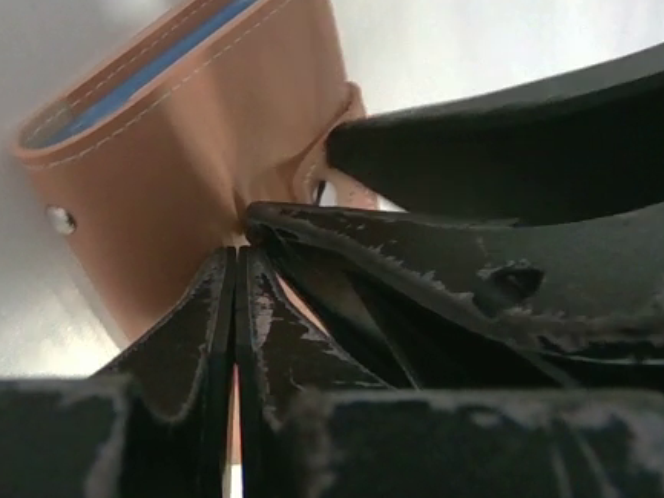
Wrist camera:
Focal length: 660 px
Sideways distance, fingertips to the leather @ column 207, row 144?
left 5 mm
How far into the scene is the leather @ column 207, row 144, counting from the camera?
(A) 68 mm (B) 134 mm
(B)
